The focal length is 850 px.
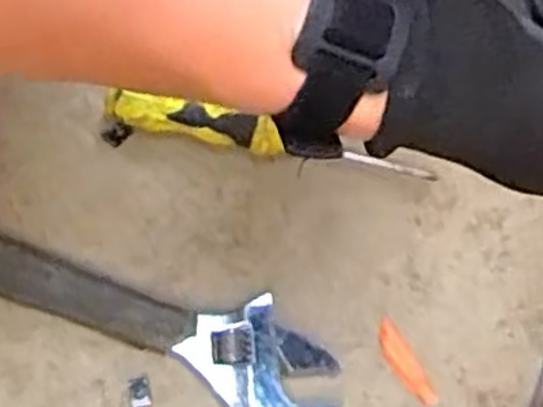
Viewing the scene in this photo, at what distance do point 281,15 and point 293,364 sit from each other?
23.3 centimetres

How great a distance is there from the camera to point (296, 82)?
0.284m

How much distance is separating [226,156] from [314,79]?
0.787ft

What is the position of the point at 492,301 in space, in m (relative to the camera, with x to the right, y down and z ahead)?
(0.128, 0.057, 0.507)

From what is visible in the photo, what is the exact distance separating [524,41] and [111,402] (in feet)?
0.923

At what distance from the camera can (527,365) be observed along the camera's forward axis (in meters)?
0.491

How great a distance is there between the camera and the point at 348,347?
0.481m

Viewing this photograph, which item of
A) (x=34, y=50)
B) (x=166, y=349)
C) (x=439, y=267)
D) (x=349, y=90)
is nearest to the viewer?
(x=34, y=50)

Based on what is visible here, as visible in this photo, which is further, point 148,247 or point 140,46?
point 148,247

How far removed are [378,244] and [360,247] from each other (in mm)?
11

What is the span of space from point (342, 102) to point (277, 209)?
0.230m

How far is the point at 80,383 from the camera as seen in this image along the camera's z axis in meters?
0.453

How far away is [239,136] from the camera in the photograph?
509 millimetres

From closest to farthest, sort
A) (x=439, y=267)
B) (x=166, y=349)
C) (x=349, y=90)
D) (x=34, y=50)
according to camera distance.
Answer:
(x=34, y=50)
(x=349, y=90)
(x=166, y=349)
(x=439, y=267)

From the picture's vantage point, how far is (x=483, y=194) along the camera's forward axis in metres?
0.539

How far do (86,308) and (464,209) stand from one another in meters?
0.237

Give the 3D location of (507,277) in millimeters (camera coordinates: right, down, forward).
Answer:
(138, 44, 515)

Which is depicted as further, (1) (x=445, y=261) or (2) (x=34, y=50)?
(1) (x=445, y=261)

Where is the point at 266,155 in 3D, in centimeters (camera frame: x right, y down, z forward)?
(-0.3, -2.9, 51.5)

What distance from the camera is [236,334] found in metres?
0.460

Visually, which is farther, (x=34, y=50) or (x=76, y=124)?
(x=76, y=124)

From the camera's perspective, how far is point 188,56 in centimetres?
26.5

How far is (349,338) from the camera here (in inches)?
19.04
